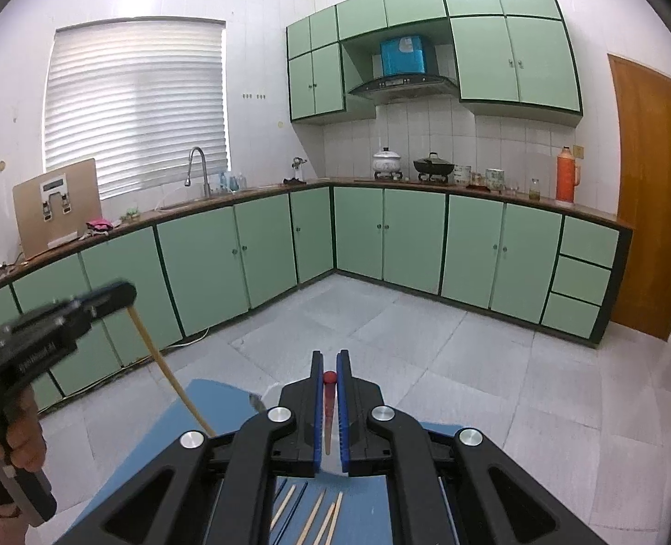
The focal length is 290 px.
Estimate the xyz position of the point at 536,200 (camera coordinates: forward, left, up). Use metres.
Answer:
(1.291, -1.151, 0.428)

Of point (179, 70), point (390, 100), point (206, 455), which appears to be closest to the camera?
point (206, 455)

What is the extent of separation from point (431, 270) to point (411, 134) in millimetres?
1176

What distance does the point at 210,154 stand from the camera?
6.118 feet

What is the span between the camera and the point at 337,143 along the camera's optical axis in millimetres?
2638

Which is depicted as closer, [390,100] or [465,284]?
[465,284]

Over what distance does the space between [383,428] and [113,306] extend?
0.175 m

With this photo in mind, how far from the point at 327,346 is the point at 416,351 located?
0.476 m

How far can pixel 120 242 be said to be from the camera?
42.86 inches

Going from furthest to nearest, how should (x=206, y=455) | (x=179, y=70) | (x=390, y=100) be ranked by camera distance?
(x=390, y=100) → (x=179, y=70) → (x=206, y=455)

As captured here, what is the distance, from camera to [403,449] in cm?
6.0

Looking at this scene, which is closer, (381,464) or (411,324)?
(381,464)

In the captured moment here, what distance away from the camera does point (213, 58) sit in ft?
5.254

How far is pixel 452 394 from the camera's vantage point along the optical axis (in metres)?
1.098

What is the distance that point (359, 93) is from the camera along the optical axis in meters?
1.839

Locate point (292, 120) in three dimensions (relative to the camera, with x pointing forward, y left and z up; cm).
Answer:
(233.0, 38.5, 140.4)

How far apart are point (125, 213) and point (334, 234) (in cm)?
161.1

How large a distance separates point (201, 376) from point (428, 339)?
4.046 feet

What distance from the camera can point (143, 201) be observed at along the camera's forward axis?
1549 mm

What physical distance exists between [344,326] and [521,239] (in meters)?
1.174

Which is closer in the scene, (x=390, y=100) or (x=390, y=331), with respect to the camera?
(x=390, y=331)

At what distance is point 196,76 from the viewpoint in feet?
5.115

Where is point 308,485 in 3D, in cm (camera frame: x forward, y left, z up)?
(33.7, 3.8, -32.0)
